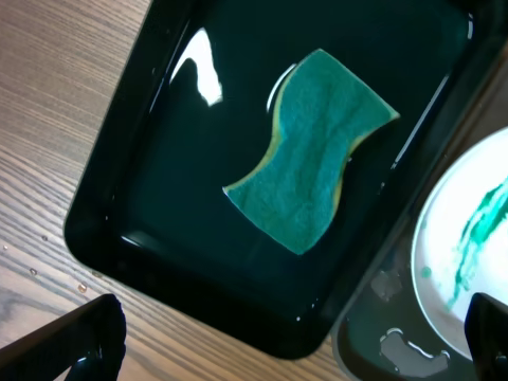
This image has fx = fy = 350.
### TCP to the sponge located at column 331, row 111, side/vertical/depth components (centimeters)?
The TCP reaches the sponge after a tool-frame translation of 2.3cm to the right, 2.3cm up and 13.8cm forward.

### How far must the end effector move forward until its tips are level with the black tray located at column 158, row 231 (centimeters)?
In the pointing direction, the distance still to close between the jaws and the black tray located at column 158, row 231 is 14.8cm.

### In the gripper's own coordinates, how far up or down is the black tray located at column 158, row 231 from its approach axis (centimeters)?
The up/down move of the end effector in its own frame that lines it up with the black tray located at column 158, row 231 is 6.9cm down.

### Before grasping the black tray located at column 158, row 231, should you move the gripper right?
no

